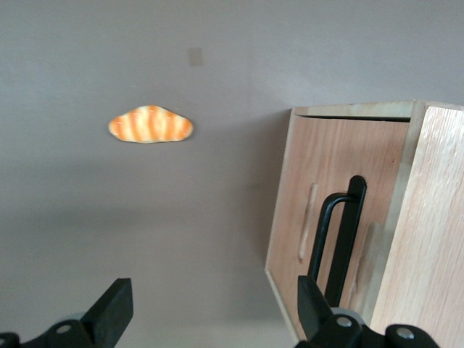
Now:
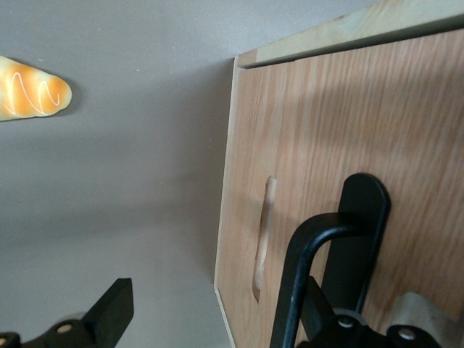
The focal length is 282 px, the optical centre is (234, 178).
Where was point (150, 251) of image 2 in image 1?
[223, 236]
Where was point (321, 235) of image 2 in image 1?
[337, 199]
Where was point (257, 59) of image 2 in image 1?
[308, 113]
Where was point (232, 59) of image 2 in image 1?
[290, 109]
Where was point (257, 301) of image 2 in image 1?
[301, 263]
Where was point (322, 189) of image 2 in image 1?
[341, 186]
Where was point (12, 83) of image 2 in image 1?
[165, 122]
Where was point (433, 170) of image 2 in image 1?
[379, 171]
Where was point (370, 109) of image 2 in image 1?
[361, 147]
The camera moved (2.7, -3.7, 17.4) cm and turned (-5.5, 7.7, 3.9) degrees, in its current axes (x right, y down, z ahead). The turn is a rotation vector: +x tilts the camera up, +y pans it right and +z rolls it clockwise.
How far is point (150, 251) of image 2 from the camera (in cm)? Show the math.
Same point in image 1: (223, 236)
Lens distortion: small
Corrected for the turn = (223, 236) rotated by (5.5, -7.7, -3.9) degrees = (188, 211)
Parallax in y = 211 - 251 = -40 px
Pixels from centre = 211 - 178 = 33 px
Depth = (focal length × move down - pixels from centre × move ahead) / parallax = (282 × (-3.7) - 33 × 17.4) / (-40) = (-1043.4 - 574.2) / (-40) = -1617.6 / (-40) = 40.4 cm
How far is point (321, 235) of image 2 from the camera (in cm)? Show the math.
Same point in image 1: (337, 199)
Lens distortion: small
Corrected for the turn = (337, 199) rotated by (5.5, -7.7, -3.9) degrees = (296, 166)
Parallax in y = 166 - 235 = -69 px
Pixels from centre = 166 - 178 = -12 px
Depth = (focal length × move down - pixels from centre × move ahead) / parallax = (282 × (-3.7) - (-12) × 17.4) / (-69) = (-1043.4 - (-208.8)) / (-69) = -834.6 / (-69) = 12.1 cm
